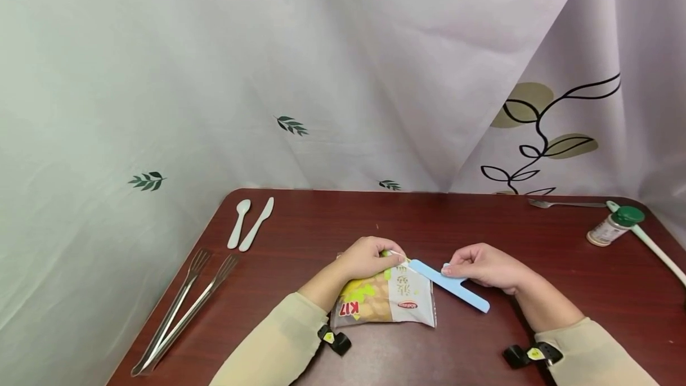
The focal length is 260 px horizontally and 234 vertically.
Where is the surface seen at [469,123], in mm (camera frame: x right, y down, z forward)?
(167, -102, 335)

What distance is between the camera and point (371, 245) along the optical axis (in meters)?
0.478

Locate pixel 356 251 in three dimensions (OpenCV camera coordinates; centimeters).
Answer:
(2.4, 11.7, 46.8)

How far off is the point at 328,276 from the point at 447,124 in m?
0.325

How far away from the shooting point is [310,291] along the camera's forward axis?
42.7 centimetres

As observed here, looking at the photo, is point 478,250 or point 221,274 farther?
point 221,274

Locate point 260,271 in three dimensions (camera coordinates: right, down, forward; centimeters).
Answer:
(-17.0, 18.0, 54.1)

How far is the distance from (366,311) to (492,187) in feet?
1.393

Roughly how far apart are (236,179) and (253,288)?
1.056 ft

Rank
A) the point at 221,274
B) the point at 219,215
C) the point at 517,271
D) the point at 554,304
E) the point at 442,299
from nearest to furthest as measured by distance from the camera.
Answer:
1. the point at 554,304
2. the point at 517,271
3. the point at 442,299
4. the point at 221,274
5. the point at 219,215

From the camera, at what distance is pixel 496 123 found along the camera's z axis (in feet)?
1.497

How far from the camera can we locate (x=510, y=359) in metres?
0.371

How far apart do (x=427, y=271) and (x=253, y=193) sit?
1.602 feet

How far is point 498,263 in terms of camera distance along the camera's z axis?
418mm

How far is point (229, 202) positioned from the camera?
69.0 centimetres

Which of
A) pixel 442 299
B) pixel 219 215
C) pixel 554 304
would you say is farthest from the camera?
pixel 219 215

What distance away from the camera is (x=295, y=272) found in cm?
52.8

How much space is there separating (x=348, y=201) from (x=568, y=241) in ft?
1.564

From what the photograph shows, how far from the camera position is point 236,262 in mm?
563

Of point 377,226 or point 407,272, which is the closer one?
point 407,272

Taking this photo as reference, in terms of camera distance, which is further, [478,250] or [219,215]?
[219,215]

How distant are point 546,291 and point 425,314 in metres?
0.182

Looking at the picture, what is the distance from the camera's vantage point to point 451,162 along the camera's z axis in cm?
42.1
